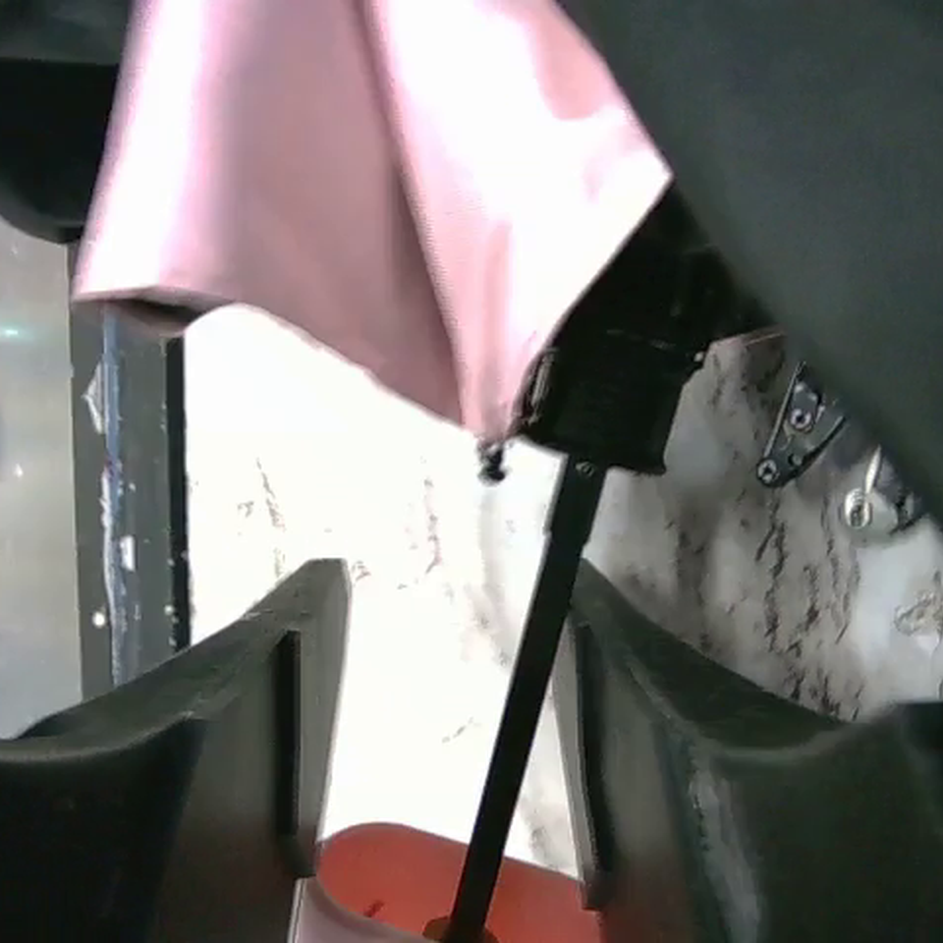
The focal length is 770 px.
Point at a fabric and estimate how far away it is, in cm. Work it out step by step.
Pixel: (409, 177)
Edge pixels: (121, 82), (615, 252)
Apparent size = √((615 − 121)² + (252 − 82)²) = 522 px
True size ≈ 5.5 cm
Distance from the camera = focal length × true size ÷ apparent size = 770 × 5.5 ÷ 522 = 8.1 cm
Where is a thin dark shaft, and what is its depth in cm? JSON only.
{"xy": [576, 501], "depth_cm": 10.7}
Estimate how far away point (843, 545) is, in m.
0.126
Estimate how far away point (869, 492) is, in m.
0.122
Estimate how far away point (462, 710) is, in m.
0.198
